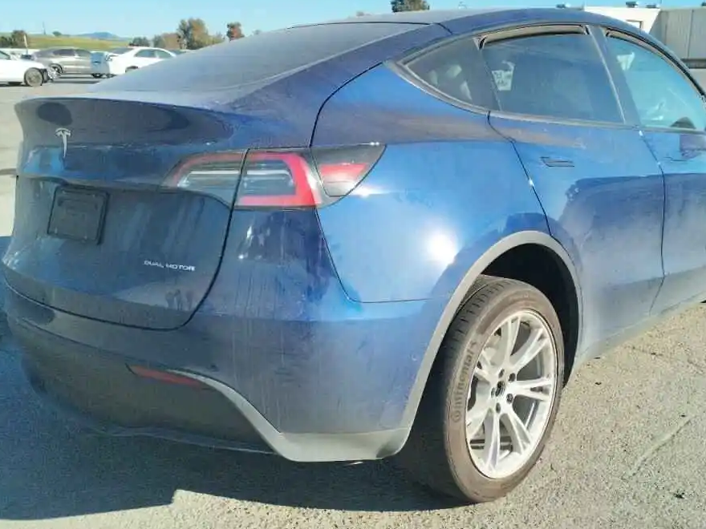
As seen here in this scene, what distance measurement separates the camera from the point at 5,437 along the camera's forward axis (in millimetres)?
3452

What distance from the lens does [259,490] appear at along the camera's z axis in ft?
10.00

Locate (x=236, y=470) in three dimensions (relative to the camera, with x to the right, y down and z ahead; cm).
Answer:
(-45, 80, 320)

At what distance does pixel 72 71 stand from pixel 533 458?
129 ft

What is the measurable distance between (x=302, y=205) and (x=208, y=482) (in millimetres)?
1366

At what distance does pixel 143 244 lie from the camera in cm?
246

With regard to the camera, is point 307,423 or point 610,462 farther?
point 610,462

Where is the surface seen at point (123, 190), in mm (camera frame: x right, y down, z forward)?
(-709, -232, 2504)

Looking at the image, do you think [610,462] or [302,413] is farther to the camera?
[610,462]

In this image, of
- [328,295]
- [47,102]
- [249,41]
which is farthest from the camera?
[249,41]

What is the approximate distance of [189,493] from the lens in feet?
9.98

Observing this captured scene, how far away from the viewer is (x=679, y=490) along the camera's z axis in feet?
9.53

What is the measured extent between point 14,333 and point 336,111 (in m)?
1.44

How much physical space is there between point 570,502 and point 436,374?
77 cm

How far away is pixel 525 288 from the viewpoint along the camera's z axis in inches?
110

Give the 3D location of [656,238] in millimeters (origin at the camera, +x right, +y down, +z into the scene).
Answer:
(1373, -117, 3525)

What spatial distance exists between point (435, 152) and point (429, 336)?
587mm

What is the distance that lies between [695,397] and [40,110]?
3.05 meters

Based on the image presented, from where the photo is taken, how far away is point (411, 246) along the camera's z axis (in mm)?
2404

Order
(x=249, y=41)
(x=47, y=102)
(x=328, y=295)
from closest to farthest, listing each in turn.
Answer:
1. (x=328, y=295)
2. (x=47, y=102)
3. (x=249, y=41)

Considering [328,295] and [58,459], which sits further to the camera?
[58,459]

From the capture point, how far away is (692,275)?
3897 mm

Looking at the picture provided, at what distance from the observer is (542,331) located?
2.92m
